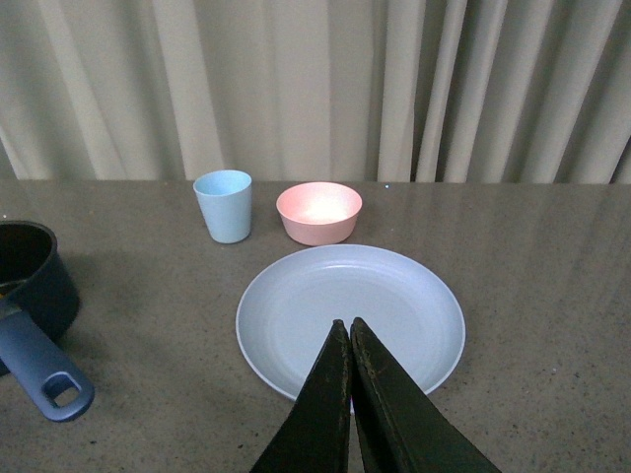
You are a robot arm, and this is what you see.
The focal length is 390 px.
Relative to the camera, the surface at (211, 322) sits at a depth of 0.425 metres.
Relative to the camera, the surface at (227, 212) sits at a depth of 0.509 metres.
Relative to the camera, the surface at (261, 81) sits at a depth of 0.641 metres.
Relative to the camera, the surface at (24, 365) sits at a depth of 0.269 metres.
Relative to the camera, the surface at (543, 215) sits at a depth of 0.610 metres.
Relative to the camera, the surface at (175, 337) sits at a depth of 0.407 metres.
